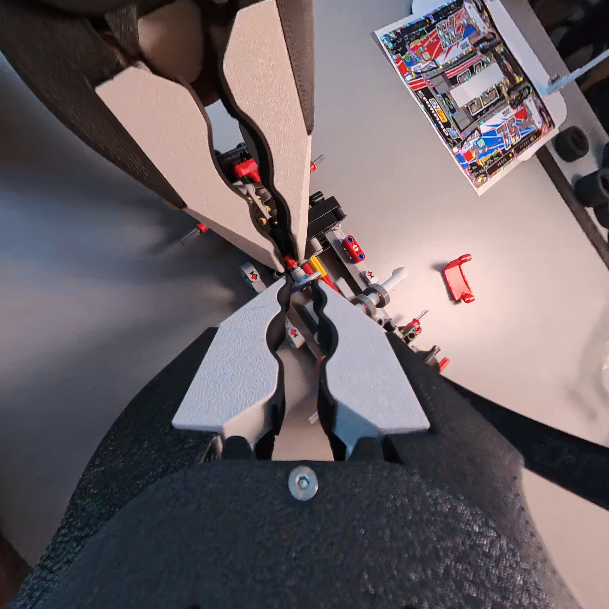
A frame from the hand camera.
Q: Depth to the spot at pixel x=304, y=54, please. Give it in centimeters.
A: approximately 9.4cm
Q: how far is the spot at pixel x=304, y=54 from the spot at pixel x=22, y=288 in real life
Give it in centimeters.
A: approximately 19.8cm
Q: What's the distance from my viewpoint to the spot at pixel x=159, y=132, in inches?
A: approximately 3.5in
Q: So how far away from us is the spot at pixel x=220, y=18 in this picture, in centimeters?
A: approximately 8.6cm
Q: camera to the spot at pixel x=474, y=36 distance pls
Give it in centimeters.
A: approximately 30.0cm
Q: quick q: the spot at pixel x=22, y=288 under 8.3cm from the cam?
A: no
